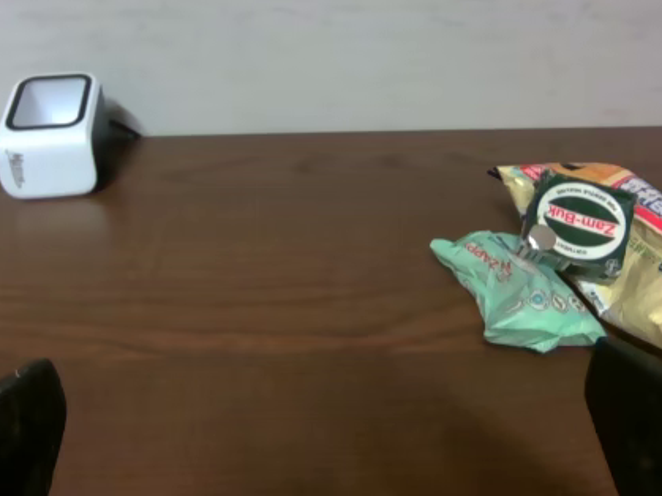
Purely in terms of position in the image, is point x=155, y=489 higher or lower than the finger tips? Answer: In the image, point x=155, y=489 appears lower than the finger tips.
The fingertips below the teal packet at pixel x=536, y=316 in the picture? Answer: Yep.
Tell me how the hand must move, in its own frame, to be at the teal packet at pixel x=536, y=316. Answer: The gripper should go 133 mm right, 115 mm down and 182 mm forward.
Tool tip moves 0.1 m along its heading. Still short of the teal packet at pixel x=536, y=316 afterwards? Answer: yep
